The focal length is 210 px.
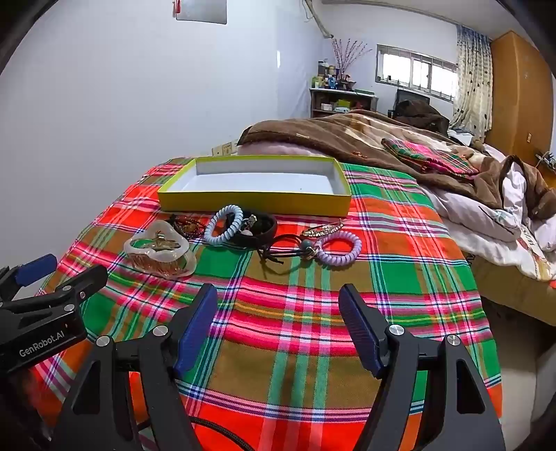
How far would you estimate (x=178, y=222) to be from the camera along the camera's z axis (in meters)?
0.264

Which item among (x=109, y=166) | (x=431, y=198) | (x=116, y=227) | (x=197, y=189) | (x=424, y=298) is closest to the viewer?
(x=424, y=298)

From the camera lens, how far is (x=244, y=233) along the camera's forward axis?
0.239 m

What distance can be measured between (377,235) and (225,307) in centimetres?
19.5

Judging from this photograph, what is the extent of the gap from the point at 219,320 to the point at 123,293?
11.4 centimetres

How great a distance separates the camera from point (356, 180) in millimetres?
368

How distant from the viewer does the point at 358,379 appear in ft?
0.395

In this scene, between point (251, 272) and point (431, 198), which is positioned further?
point (431, 198)

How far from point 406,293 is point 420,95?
2691 millimetres

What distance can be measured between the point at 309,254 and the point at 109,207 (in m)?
0.366

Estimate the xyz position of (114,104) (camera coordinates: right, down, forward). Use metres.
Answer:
(-0.712, -0.565, 0.608)

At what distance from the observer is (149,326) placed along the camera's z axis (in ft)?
0.497

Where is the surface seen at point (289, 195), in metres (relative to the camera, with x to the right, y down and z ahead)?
(0.017, -0.047, 0.264)

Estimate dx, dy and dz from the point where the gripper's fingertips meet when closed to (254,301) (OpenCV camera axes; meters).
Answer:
(-0.020, 0.023, 0.049)

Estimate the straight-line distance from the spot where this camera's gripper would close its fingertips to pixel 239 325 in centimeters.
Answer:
5.6

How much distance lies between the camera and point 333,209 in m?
0.271

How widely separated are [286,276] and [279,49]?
198.6 cm

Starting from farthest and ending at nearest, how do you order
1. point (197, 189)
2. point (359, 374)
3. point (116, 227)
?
point (197, 189), point (116, 227), point (359, 374)

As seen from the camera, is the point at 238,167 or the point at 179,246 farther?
the point at 238,167

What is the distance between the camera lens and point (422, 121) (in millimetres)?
1604

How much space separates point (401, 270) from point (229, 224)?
203mm

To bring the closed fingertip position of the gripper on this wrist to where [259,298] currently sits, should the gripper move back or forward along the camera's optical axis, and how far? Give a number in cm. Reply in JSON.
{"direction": "forward", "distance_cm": 5.1}

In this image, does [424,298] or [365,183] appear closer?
[424,298]

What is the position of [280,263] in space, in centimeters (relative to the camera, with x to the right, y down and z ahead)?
(0.5, 3.0, 21.0)

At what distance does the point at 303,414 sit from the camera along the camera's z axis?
10.3 cm

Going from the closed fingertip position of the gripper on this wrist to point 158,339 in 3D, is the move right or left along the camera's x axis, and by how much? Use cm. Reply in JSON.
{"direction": "left", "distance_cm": 4.6}

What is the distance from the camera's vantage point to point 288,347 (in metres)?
0.145
